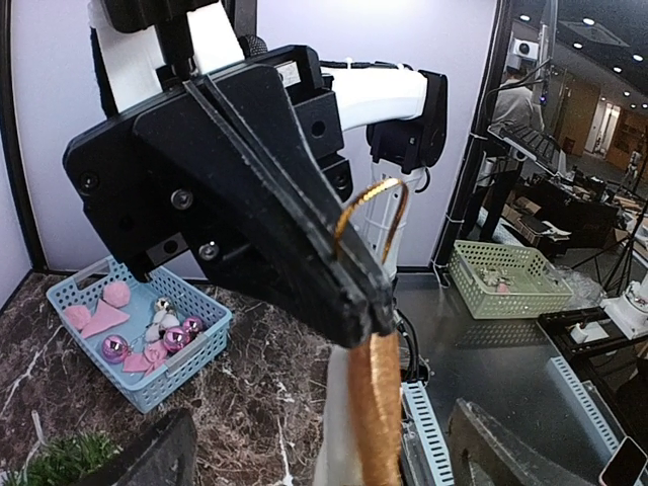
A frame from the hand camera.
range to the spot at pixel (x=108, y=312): 56.7cm.
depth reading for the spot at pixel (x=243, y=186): 7.0cm.
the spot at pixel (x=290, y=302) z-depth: 8.2cm.
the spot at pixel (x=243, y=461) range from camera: 39.7cm.
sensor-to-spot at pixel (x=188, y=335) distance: 53.4cm.
